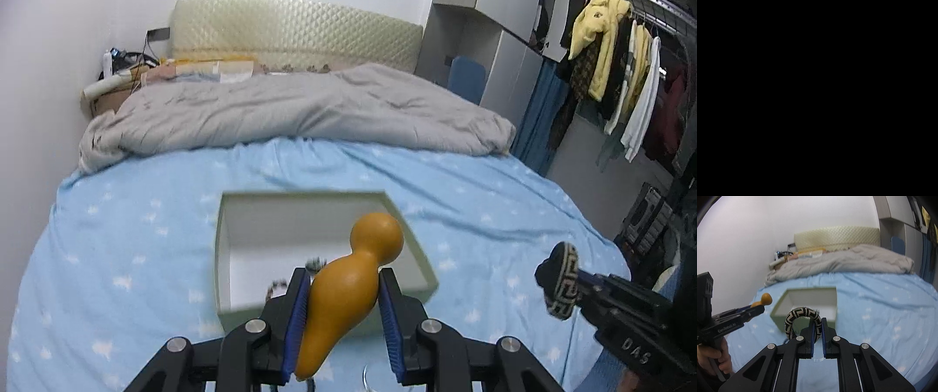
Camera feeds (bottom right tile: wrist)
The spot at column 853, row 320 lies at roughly 0.361 m from the camera.
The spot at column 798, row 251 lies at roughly 1.724 m from the camera.
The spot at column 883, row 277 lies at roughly 0.580 m from the camera.
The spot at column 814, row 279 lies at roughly 0.719 m from the camera.
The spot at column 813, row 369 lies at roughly 0.224 m from the camera.
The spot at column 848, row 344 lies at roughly 0.066 m from the camera.
